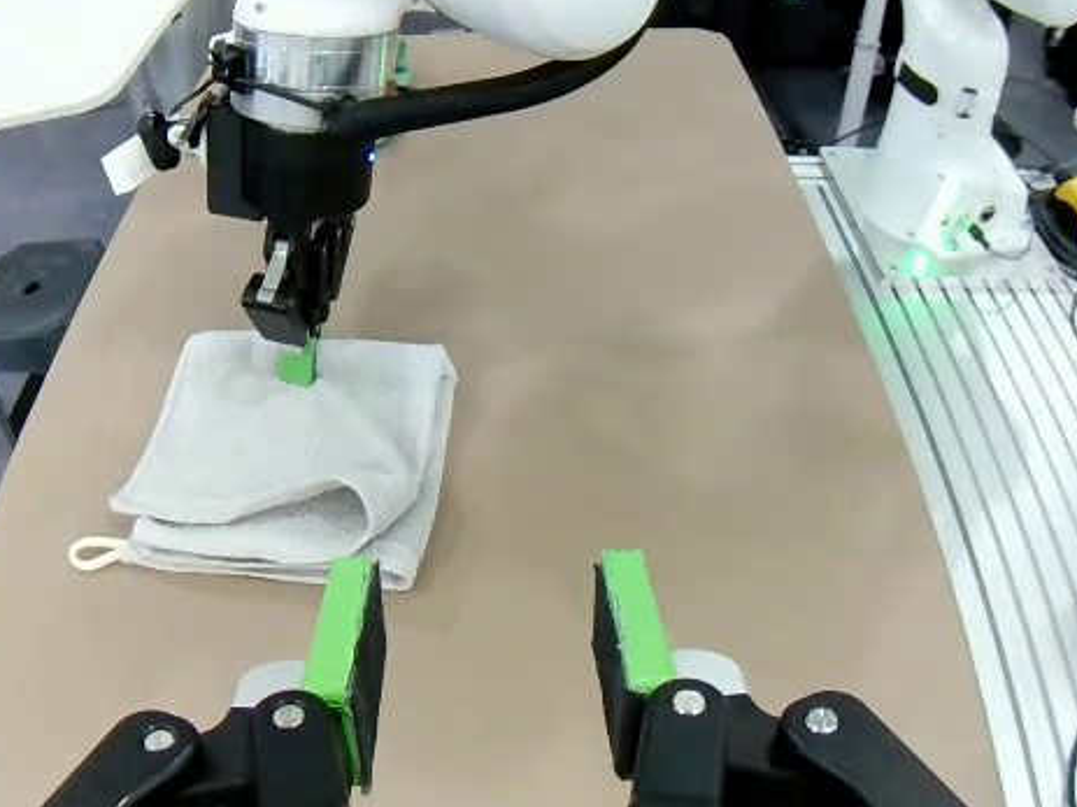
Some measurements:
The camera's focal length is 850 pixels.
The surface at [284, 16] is 256mm above the tabletop.
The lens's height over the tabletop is 407mm.
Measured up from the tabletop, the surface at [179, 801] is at 306mm.
